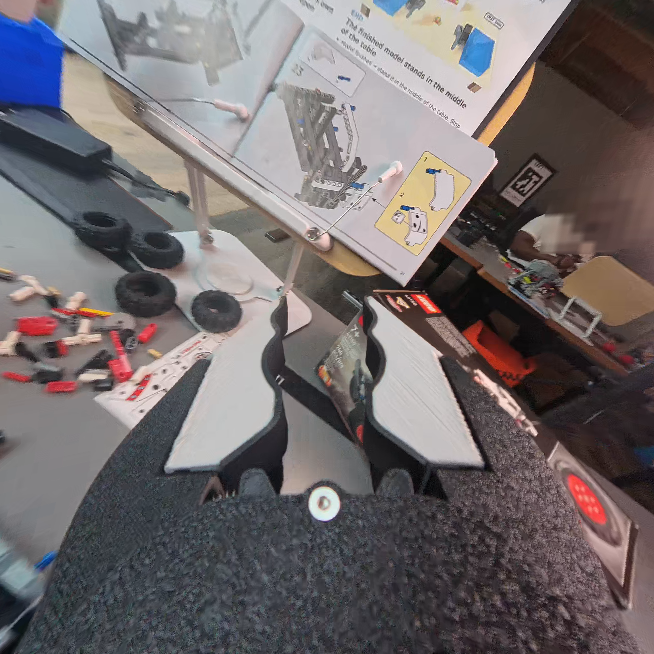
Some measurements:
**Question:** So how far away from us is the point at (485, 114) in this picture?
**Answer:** It's about 22.2 centimetres away.

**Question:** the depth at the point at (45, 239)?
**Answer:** Estimated at 30.1 centimetres.

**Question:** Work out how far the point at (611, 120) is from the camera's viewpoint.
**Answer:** The depth is 244.1 centimetres.

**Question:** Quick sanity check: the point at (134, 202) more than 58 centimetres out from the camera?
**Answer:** No

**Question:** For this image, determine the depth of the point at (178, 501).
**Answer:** 5.5 centimetres, roughly.

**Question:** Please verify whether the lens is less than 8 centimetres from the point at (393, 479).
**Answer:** Yes

